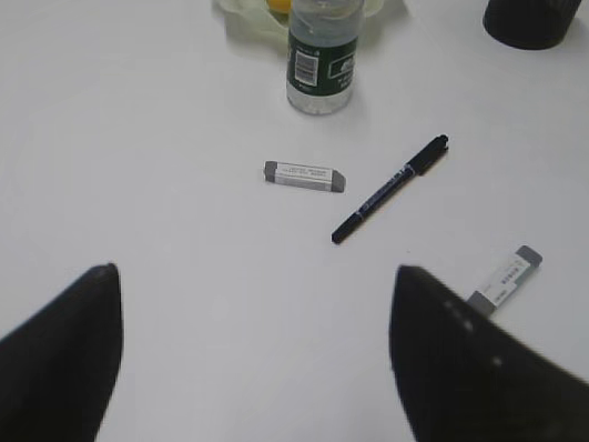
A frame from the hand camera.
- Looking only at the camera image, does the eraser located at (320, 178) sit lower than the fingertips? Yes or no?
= No.
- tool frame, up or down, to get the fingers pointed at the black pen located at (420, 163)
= down
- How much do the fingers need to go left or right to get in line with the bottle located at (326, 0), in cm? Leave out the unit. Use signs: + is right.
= 5.8
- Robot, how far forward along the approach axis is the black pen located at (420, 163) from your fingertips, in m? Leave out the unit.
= 0.311
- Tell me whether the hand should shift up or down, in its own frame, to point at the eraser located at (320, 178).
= down
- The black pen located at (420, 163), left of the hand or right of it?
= right
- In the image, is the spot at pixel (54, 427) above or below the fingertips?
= Below.
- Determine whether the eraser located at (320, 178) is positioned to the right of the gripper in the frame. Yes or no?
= Yes.
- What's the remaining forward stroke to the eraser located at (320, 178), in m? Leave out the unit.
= 0.300
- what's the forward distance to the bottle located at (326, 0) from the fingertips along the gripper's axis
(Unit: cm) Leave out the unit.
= 32.5
